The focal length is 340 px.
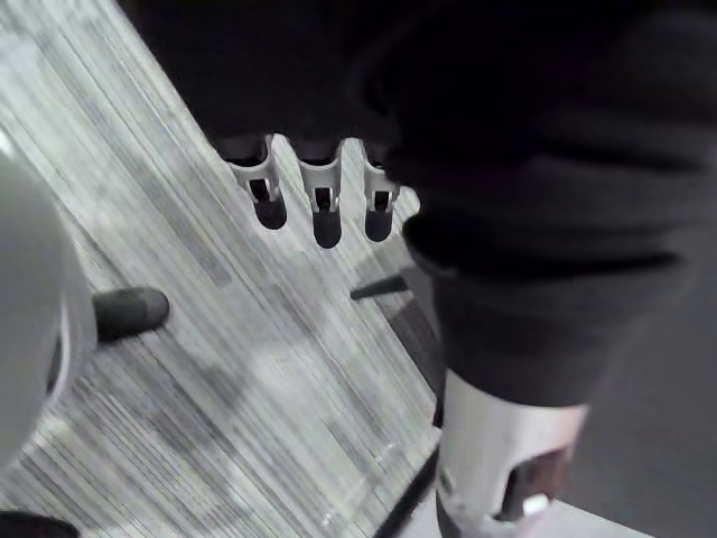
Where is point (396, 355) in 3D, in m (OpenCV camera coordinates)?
(0.063, 0.169, 0.762)

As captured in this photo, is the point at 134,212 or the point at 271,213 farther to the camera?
the point at 134,212

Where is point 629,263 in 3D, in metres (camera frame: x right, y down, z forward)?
(0.048, -0.003, 0.062)

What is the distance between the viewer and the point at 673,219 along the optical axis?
59mm

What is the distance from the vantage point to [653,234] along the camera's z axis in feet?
0.198

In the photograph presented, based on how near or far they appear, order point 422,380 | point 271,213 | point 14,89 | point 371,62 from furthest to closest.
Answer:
point 422,380 > point 14,89 > point 271,213 > point 371,62

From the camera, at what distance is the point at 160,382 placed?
527 millimetres

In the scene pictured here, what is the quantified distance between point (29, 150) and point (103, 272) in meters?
0.185

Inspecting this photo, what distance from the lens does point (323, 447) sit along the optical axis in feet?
2.158

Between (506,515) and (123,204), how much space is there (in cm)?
61.2

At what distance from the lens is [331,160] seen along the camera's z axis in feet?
0.455

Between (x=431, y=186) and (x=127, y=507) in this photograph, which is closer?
(x=431, y=186)

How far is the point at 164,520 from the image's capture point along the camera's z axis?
0.516m

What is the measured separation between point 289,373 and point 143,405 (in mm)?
225

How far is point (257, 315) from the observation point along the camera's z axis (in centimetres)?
60.6

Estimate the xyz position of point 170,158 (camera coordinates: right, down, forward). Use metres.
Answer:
(-0.317, -0.196, 0.547)

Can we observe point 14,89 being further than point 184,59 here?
Yes

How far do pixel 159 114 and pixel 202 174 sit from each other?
0.339 ft

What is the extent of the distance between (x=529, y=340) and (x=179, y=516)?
0.660m

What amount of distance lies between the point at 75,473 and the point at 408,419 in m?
0.585

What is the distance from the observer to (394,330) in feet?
2.497

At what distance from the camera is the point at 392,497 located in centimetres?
73.0

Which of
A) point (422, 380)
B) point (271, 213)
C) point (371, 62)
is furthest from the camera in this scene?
point (422, 380)
